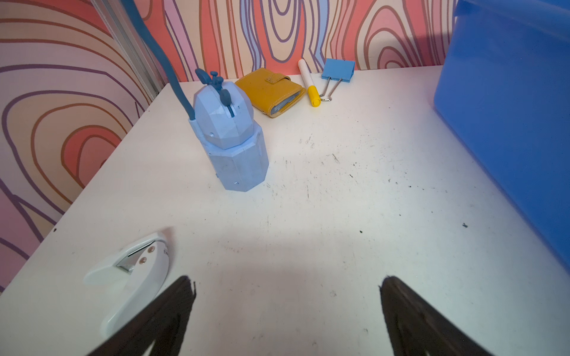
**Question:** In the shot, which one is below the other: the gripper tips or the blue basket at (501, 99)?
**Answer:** The gripper tips.

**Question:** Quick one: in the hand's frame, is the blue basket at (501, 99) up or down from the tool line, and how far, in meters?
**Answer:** Up 0.064 m.

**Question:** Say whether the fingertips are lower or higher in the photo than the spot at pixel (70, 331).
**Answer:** Higher.

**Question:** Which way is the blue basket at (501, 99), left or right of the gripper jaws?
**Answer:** Right.

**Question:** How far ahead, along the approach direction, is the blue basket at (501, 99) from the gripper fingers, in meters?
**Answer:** 0.126 m.

